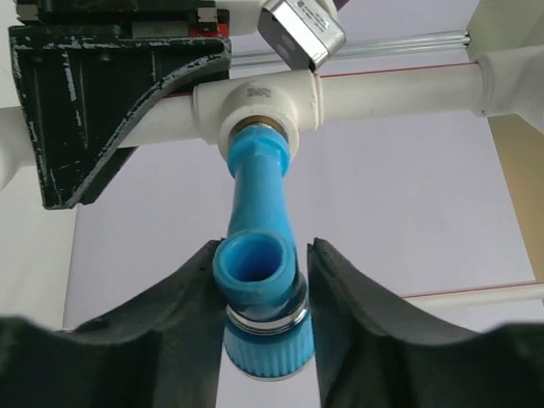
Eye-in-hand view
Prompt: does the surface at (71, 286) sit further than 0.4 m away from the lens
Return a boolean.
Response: true

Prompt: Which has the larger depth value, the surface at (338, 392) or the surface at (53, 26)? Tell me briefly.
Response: The surface at (53, 26), it's more distant.

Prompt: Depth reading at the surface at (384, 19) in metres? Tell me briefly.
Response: That's 0.89 m.

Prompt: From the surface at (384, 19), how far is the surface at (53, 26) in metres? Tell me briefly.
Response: 0.84 m or so.

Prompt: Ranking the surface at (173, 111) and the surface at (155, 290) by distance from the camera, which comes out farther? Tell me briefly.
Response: The surface at (173, 111) is deeper.

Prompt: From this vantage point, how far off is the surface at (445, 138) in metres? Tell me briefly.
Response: It's 0.90 m away.

